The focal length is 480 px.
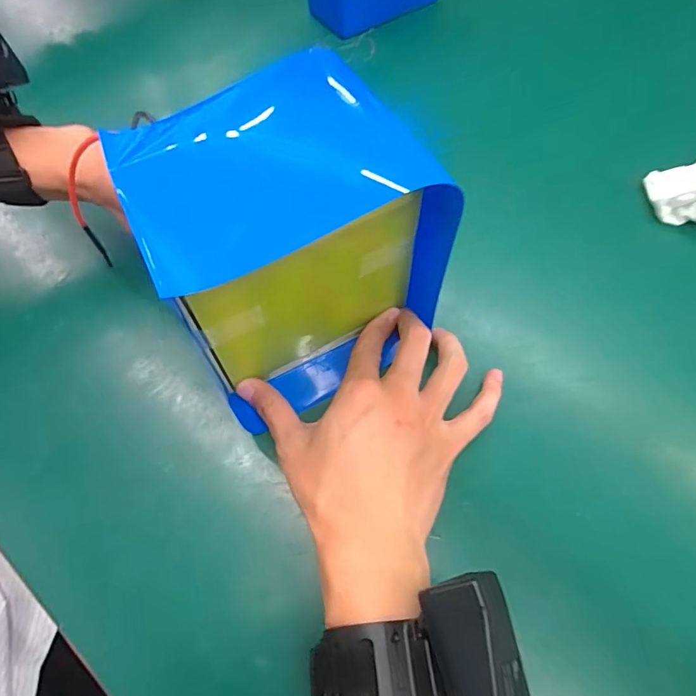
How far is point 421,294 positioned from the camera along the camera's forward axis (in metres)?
0.306

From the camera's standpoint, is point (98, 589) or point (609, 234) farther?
point (609, 234)

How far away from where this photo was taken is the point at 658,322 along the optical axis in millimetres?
772

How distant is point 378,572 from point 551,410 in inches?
27.82

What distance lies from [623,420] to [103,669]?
2.633 feet

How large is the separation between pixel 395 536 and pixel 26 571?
0.216 m

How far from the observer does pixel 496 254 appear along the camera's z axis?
87.6 cm

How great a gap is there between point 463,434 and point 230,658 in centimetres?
18.2

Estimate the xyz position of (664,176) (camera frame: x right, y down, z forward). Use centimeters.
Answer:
(26.9, -14.5, 40.4)

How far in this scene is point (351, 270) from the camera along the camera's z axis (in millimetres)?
282

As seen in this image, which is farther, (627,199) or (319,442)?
(627,199)

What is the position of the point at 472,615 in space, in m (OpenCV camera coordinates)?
(0.053, 0.113, 0.201)

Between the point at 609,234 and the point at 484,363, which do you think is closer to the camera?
the point at 609,234

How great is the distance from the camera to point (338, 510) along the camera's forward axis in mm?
250

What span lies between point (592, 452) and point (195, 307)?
0.756 metres

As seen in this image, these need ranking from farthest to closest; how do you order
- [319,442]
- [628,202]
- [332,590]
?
[628,202] → [319,442] → [332,590]

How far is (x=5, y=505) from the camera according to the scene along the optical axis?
29.4 centimetres

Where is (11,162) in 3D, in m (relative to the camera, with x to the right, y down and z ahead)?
(-0.214, -0.118, 0.307)

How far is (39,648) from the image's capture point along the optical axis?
1.186 ft

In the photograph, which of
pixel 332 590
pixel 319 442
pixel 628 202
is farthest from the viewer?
pixel 628 202

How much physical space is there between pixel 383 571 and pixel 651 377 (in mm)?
733

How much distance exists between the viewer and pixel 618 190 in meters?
0.757

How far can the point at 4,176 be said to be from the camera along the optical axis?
30.7 cm
